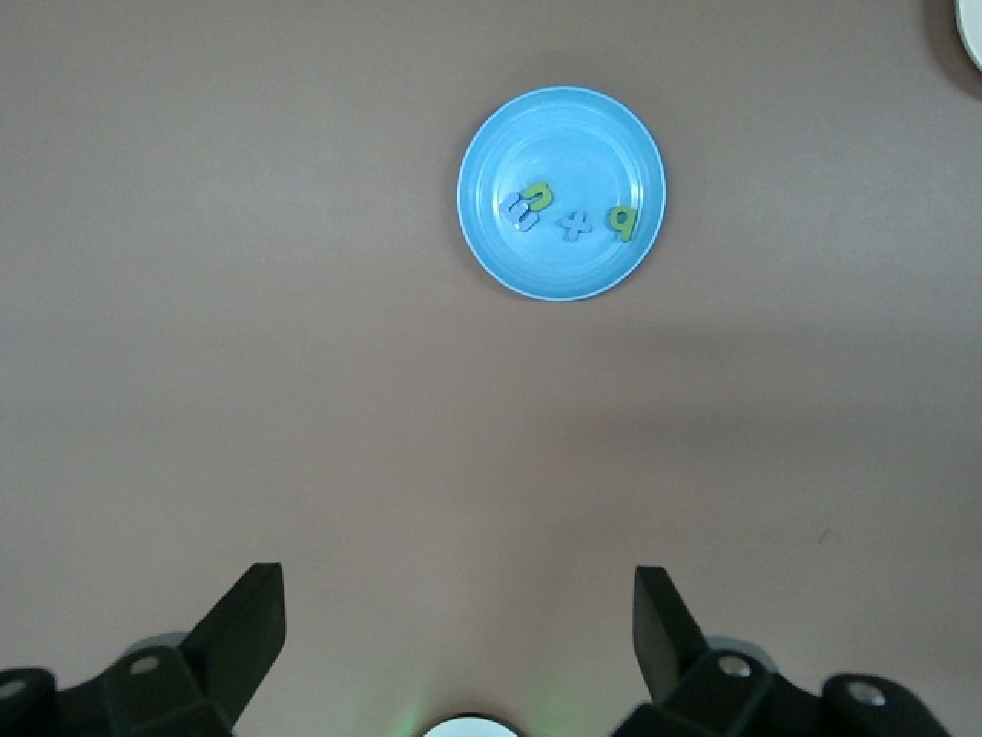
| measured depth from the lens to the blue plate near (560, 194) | 58.6 cm |
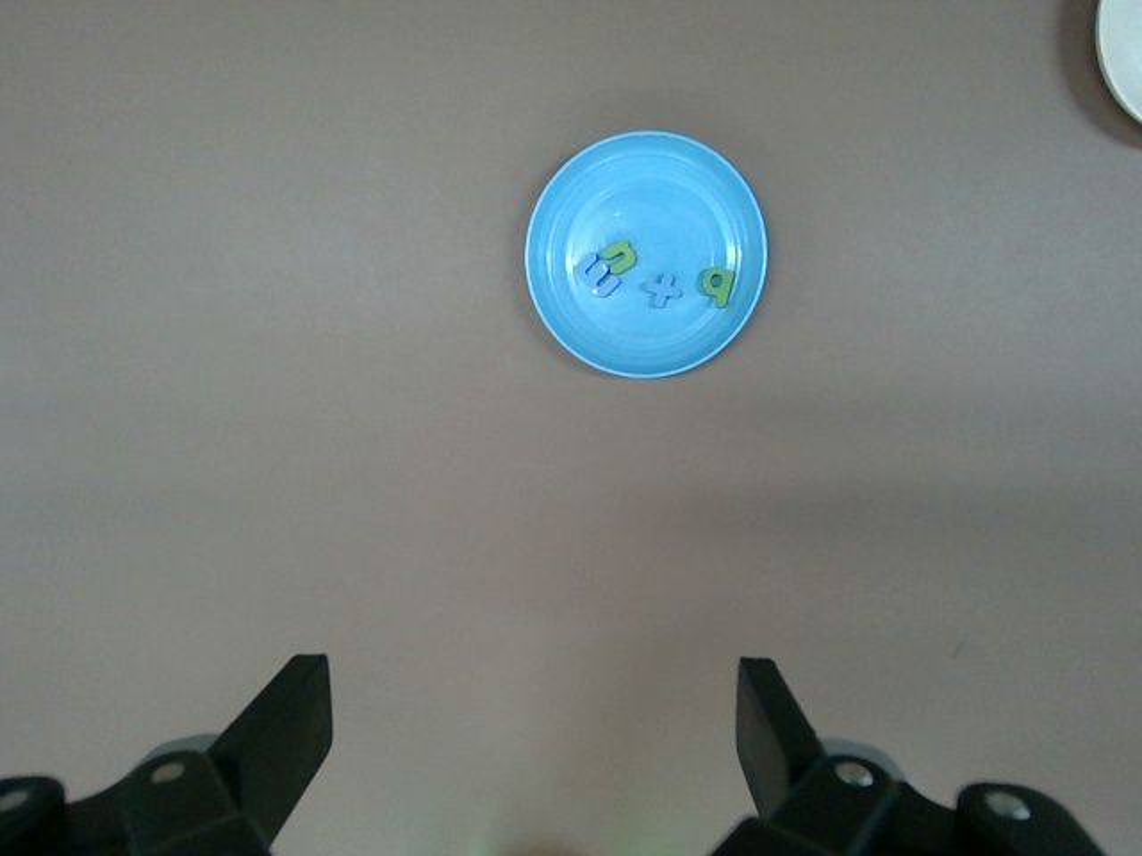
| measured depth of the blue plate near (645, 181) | 57.5 cm |
